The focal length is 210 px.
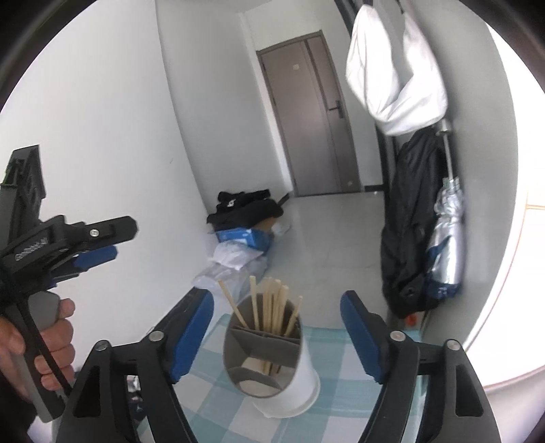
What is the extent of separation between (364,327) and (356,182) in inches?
97.63

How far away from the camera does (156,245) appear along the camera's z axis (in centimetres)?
105.0

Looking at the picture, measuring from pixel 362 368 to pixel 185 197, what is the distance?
4.235 ft

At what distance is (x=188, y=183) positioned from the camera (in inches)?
49.43

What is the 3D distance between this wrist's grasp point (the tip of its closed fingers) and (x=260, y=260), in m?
1.227

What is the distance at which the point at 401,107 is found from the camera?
25.6 cm

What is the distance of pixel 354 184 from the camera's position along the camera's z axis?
2.316 m

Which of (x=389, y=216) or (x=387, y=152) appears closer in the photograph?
(x=389, y=216)

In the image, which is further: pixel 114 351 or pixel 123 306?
pixel 123 306

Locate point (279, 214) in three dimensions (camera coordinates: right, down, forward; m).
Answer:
(0.013, -0.177, 1.662)

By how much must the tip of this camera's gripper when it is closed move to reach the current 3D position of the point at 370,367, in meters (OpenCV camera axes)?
(0.037, 0.017, -0.061)

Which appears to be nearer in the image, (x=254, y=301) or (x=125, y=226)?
(x=125, y=226)

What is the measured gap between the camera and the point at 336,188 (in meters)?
2.448

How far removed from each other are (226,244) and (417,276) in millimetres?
1206

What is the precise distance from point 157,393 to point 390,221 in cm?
45.0

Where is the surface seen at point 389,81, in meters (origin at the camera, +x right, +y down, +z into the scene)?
(0.211, -0.295, 0.275)

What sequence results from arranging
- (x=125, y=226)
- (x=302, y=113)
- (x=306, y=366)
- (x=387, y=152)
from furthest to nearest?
1. (x=302, y=113)
2. (x=387, y=152)
3. (x=306, y=366)
4. (x=125, y=226)

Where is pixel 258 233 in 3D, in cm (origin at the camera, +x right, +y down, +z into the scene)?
(-13.7, -2.6, 146.1)

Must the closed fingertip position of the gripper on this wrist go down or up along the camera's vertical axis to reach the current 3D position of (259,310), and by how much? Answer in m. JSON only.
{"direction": "down", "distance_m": 0.062}

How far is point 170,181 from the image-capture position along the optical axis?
112.8 cm

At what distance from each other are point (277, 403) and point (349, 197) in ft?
7.437

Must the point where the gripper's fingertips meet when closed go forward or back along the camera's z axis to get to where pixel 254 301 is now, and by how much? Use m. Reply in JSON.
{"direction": "forward", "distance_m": 0.138}

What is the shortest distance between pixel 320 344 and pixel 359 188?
2.282 meters

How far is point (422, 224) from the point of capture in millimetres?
346

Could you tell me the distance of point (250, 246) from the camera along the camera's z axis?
4.701 feet

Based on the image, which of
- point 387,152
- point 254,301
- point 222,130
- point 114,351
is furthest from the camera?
point 222,130

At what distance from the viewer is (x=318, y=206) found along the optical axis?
2.218 metres
